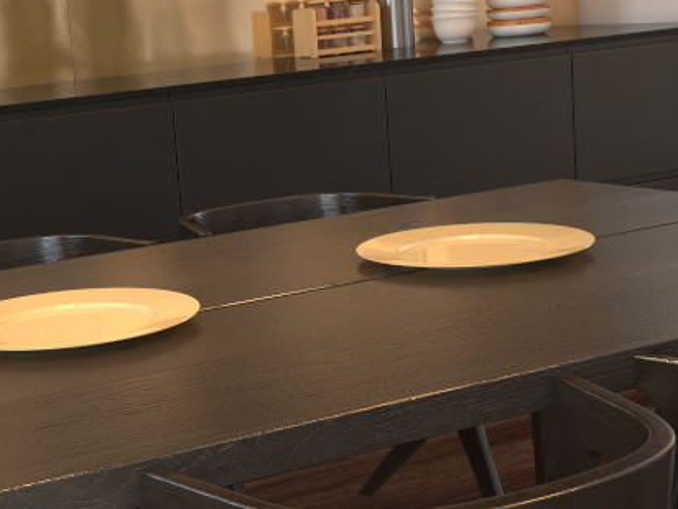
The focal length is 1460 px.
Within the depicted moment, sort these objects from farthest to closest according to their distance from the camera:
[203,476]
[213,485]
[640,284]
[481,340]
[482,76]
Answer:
[482,76], [640,284], [481,340], [203,476], [213,485]

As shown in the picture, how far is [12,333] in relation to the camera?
191 centimetres

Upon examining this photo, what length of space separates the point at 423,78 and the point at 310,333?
2251 mm

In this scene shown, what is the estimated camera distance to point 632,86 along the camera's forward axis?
437 centimetres

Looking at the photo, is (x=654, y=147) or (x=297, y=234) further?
(x=654, y=147)

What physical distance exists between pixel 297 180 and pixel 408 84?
16.6 inches

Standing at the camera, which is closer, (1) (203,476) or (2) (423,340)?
(1) (203,476)

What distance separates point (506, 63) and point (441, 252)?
6.32 feet

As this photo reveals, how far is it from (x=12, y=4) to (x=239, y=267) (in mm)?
2072

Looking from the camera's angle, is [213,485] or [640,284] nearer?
[213,485]

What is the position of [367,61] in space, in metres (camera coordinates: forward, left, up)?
(3.94, -0.07, 0.52)

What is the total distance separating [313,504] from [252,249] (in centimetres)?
92

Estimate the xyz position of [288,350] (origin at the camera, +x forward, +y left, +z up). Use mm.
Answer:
(1744, 61, -114)

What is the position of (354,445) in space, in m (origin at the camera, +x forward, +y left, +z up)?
(1.49, -0.01, -0.19)

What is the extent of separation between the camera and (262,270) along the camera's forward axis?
7.35 feet

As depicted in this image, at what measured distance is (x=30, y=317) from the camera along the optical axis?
201cm

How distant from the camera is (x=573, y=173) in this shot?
4.29m

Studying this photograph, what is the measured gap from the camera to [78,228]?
3499 millimetres

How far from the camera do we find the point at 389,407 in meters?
1.50

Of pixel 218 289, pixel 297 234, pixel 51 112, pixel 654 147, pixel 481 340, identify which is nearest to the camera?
pixel 481 340

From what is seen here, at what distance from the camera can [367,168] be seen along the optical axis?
3921mm

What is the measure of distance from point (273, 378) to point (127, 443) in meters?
0.25

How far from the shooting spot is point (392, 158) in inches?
156
